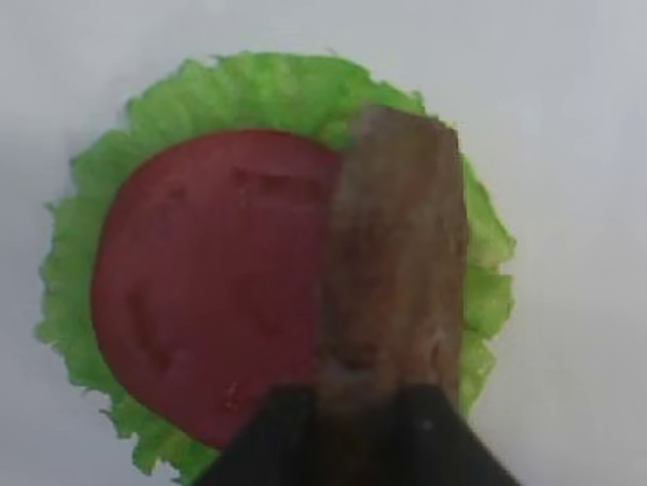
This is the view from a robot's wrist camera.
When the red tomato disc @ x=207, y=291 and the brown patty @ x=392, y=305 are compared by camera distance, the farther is the red tomato disc.
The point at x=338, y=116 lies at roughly 21.5 centimetres from the camera.
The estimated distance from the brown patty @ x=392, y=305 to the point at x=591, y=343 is 12.5 centimetres.
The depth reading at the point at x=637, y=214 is 21.6 centimetres.
